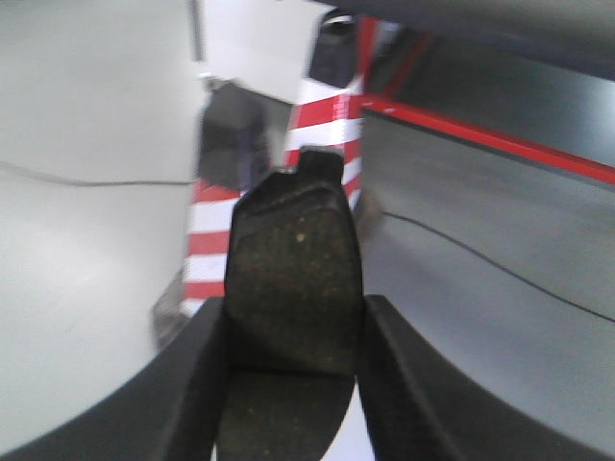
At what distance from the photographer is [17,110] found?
181.4 cm

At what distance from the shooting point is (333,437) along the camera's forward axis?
120mm

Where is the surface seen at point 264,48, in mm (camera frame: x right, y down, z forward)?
(-105, -556, 1642)

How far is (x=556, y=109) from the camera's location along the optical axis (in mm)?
1906

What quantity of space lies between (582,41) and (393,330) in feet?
2.628

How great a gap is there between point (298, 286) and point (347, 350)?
0.020 m

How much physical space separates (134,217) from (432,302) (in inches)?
35.71

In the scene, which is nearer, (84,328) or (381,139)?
(84,328)

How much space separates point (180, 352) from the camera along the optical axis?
9.7 centimetres

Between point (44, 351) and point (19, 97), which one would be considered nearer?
point (44, 351)

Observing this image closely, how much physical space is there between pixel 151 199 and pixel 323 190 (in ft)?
4.836

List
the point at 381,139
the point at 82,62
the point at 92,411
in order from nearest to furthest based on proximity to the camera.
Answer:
1. the point at 92,411
2. the point at 381,139
3. the point at 82,62

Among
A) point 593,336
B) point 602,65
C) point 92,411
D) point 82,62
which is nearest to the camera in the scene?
point 92,411

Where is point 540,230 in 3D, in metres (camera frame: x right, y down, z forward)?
(0.762, 0.066, 1.489)

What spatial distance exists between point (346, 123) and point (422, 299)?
0.537m

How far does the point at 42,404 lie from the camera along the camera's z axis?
1046 millimetres

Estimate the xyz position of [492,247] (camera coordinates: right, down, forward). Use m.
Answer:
(0.593, 0.113, 1.437)

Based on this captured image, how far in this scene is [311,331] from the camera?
114mm

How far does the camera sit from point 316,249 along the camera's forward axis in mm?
111

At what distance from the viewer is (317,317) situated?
114 mm

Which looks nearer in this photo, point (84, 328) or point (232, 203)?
point (232, 203)

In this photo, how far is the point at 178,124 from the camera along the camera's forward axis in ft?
5.913

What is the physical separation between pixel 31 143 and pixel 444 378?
1876 mm
